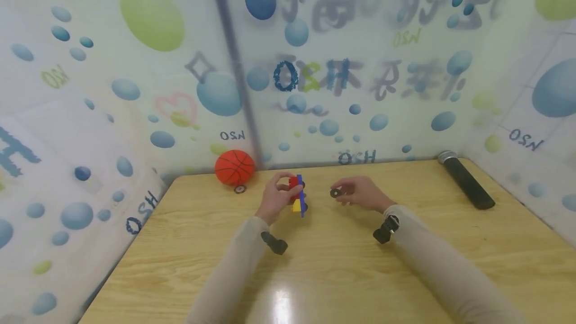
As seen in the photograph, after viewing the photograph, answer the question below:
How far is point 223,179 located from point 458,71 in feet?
2.342

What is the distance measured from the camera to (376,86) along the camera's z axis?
0.580 m

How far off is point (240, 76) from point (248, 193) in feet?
1.205

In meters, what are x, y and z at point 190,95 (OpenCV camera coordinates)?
(-0.275, -0.198, 0.576)

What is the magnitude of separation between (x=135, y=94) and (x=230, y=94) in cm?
25.1

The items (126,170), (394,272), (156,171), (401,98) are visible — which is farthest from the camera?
(156,171)

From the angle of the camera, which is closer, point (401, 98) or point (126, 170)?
point (126, 170)

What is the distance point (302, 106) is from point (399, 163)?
1.305 ft

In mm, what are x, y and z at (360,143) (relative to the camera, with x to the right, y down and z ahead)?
(219, -64, 691)

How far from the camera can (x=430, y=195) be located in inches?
23.26

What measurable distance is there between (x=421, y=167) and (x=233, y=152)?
0.600 m

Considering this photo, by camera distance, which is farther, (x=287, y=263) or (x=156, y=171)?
(x=156, y=171)

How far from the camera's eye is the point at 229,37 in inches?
18.99

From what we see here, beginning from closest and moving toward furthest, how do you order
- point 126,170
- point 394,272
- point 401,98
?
point 394,272 → point 126,170 → point 401,98

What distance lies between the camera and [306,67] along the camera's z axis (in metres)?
0.557

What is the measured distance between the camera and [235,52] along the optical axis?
0.503 m

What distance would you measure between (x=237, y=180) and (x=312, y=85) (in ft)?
1.205

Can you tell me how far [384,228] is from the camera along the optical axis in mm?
437

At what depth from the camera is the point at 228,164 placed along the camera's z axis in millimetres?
623

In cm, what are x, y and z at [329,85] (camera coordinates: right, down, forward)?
(10.1, -22.6, 57.3)

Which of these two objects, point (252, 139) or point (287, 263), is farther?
point (252, 139)

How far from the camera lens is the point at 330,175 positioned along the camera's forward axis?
70.9cm

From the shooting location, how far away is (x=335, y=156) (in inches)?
28.61
